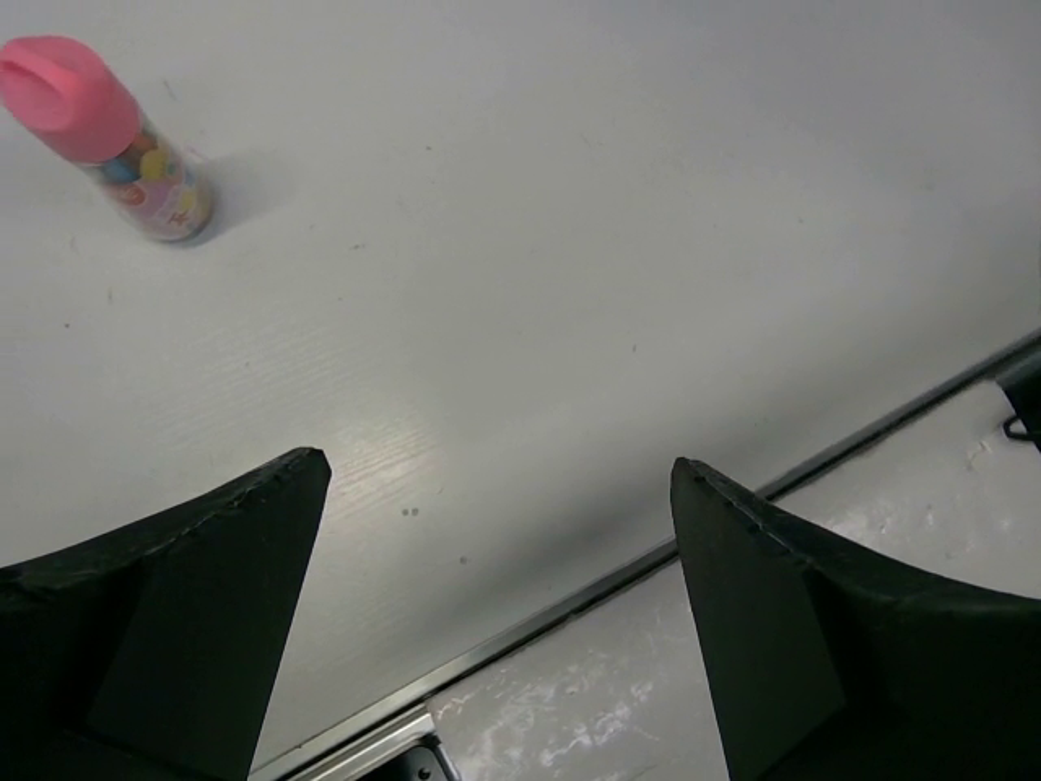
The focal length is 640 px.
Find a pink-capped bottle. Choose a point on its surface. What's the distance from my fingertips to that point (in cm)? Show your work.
Where the fingertips would meet: at (494, 468), depth ~ 14.9 cm
Pink-capped bottle: at (59, 88), depth ~ 24.7 cm
Ahead = object depth - fingertip depth = 24.7 - 14.9 = 9.8 cm
Right of the fingertips ~ -17.5 cm
Down from the fingertips ~ -13.7 cm
Distance = sqrt(ahead**2 + right**2 + down**2) = sqrt(9.8**2 + (-17.5)**2 + (-13.7)**2) = 24.3 cm
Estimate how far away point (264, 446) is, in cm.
35.8
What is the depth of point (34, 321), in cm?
35.5
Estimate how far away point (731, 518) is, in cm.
10.6
